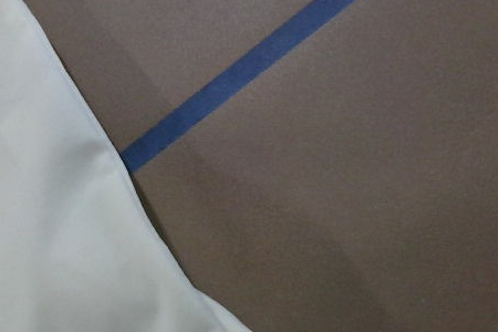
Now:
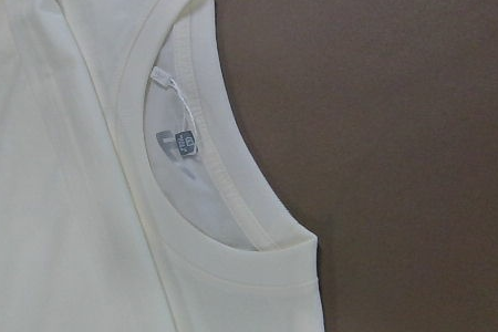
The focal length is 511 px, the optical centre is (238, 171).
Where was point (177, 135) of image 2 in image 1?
out of view
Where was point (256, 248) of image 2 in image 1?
out of view
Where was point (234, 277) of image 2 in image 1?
out of view
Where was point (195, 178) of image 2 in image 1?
out of view
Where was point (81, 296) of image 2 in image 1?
out of view
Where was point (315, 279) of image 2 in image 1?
out of view
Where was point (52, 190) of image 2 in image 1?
out of view
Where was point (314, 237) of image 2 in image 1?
out of view
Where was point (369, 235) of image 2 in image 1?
out of view
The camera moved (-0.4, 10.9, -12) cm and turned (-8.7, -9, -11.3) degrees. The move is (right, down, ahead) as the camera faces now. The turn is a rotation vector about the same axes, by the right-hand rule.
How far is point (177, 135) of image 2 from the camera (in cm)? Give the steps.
Same point in image 1: out of view, so can't triangulate
Estimated depth: about 31.6 cm
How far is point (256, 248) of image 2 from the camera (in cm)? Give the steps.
Same point in image 1: out of view, so can't triangulate
Estimated depth: about 29.4 cm
